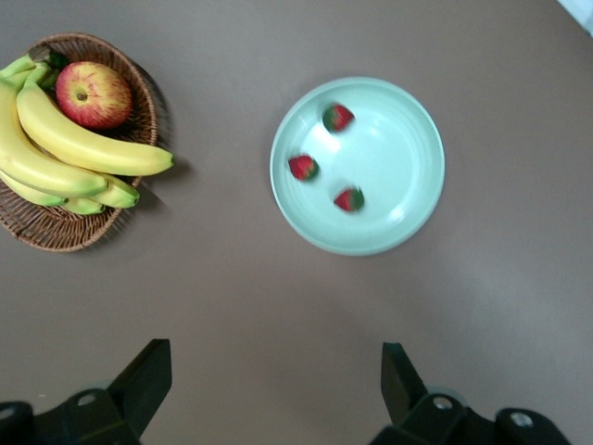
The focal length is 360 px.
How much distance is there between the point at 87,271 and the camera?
1.649 feet

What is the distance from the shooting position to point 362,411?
488mm

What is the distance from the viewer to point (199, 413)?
519 mm

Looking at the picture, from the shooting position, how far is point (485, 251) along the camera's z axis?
43.4cm

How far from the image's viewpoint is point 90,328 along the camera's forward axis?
51.8cm

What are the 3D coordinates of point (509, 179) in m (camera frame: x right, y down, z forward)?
(0.245, -0.055, 0.417)

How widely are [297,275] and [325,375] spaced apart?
0.145m

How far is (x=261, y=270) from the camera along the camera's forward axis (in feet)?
1.546

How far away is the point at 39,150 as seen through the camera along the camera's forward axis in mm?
391

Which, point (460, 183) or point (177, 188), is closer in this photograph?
point (460, 183)

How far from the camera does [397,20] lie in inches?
15.84

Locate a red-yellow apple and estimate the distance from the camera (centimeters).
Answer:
(94, 95), 38.4 centimeters

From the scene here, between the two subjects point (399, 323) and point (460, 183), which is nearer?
point (460, 183)

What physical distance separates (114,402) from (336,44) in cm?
41.7

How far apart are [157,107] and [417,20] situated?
325 mm

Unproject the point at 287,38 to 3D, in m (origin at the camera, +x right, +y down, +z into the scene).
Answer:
(-0.014, -0.220, 0.419)

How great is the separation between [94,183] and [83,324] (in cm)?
24.5
